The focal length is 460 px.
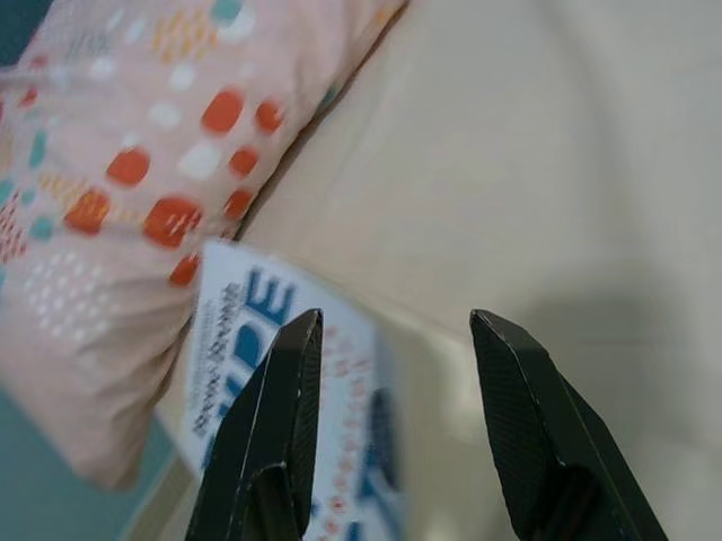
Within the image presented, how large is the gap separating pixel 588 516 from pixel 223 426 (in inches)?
2.25

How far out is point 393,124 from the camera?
33.5cm

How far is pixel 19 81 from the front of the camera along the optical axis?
0.406 metres

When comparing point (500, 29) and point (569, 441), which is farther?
point (500, 29)

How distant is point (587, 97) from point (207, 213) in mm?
267

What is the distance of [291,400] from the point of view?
79 mm

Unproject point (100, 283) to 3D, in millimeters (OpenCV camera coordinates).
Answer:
(-185, 11, 329)

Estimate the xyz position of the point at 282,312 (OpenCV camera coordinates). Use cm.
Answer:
(-4.3, 2.4, 25.3)

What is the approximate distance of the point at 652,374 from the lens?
179 millimetres

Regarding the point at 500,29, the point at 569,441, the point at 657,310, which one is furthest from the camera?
the point at 500,29

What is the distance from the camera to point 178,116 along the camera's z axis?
34.8 centimetres

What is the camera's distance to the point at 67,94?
1.206 feet

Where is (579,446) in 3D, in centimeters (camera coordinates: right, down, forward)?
(3.3, 2.7, 7.1)

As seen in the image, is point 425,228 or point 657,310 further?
point 425,228

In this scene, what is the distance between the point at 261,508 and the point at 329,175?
0.979ft

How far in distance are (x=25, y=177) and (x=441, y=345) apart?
1.101 feet

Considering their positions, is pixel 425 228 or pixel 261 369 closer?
pixel 261 369

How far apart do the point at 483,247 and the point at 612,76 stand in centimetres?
11.8

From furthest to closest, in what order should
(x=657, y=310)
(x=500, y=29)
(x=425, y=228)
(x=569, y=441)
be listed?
(x=500, y=29), (x=425, y=228), (x=657, y=310), (x=569, y=441)

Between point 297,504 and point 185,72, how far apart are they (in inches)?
14.25

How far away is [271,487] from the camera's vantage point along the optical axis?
0.229ft

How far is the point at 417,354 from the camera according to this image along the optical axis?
0.764 feet

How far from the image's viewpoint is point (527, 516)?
3.07 inches
